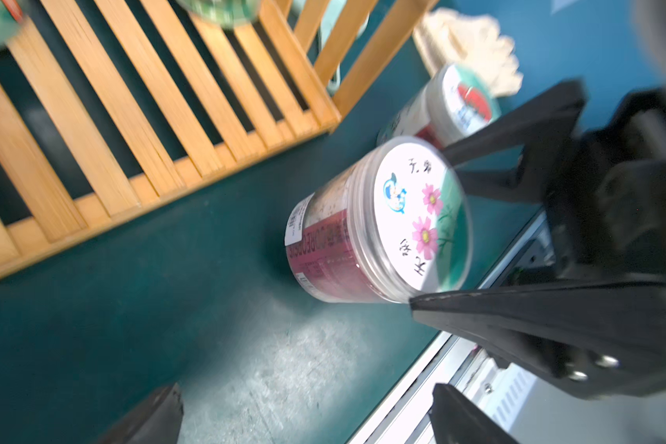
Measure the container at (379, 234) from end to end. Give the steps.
Physical span ≈ 11.3 cm
Edge pixels: (286, 251), (465, 202)
Apparent span = √((465 − 286)² + (251 − 202)²) = 186 px
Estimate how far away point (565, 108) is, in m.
0.129
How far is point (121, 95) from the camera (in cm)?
17.9
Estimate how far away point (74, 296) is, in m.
0.163
